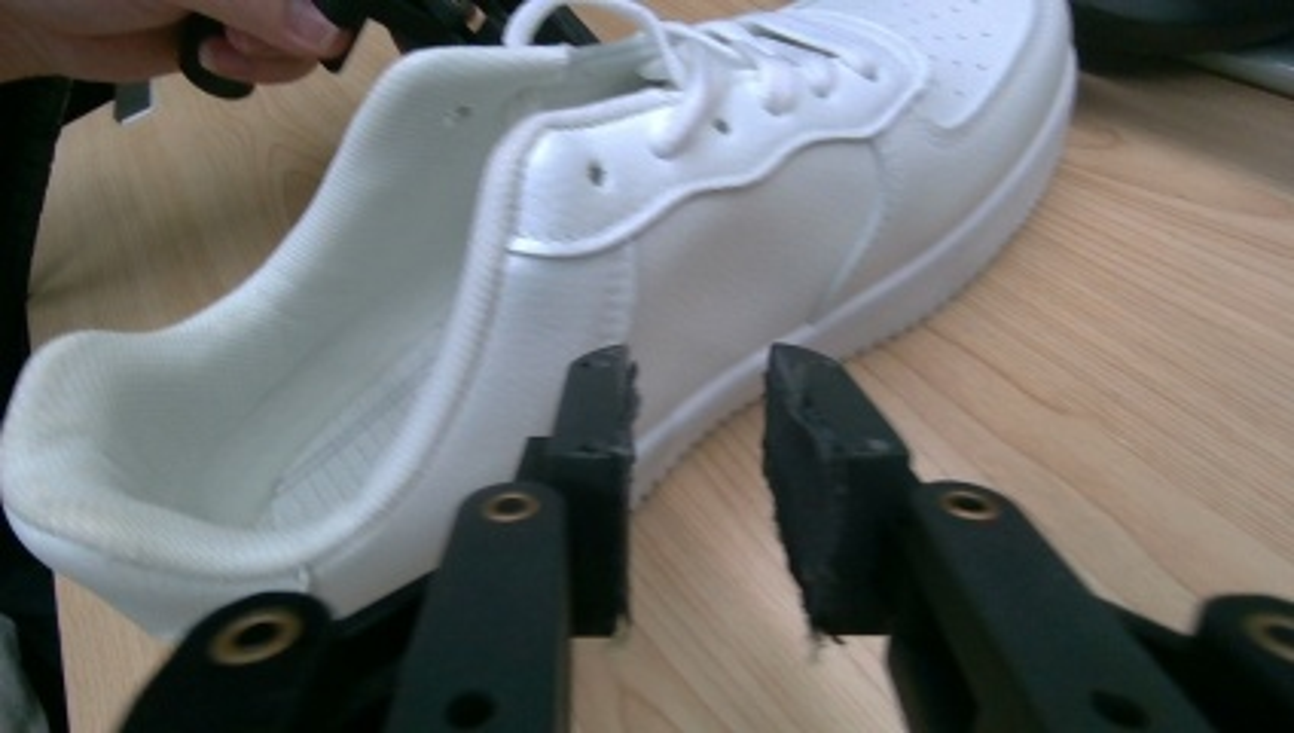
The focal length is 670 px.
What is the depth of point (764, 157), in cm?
12.8
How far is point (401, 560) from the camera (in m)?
0.094
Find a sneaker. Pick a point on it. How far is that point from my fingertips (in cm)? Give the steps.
Where the fingertips would meet: at (697, 404), depth ≈ 11.2 cm
Sneaker: at (688, 190), depth ≈ 11.7 cm
Forward = object depth - fingertip depth = 11.7 - 11.2 = 0.5 cm
Right of the fingertips ≈ -0.1 cm
Down from the fingertips ≈ -3.7 cm
Distance = √(forward² + right² + down²) = √(0.5² + (-0.1)² + (-3.7)²) = 3.7 cm
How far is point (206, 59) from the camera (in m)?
0.207
